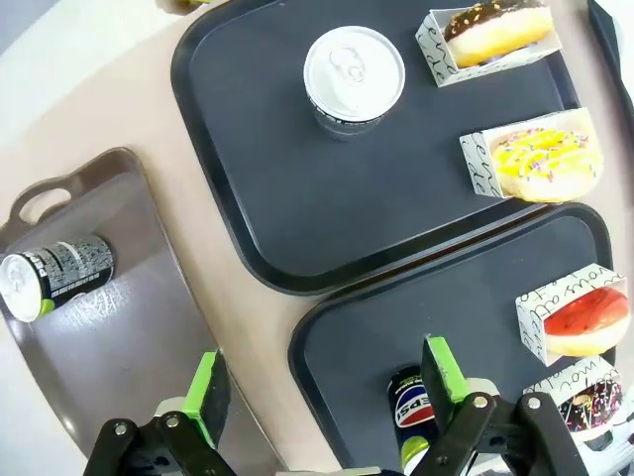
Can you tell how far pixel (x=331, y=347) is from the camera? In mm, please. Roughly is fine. 323 millimeters
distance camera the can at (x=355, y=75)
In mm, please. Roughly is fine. 159 millimeters
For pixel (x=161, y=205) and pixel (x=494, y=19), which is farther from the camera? pixel (x=161, y=205)
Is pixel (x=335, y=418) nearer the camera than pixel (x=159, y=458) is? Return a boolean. false
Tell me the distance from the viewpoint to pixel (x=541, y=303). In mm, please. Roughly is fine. 279 millimeters
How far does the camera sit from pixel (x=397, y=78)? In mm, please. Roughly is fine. 161 millimeters
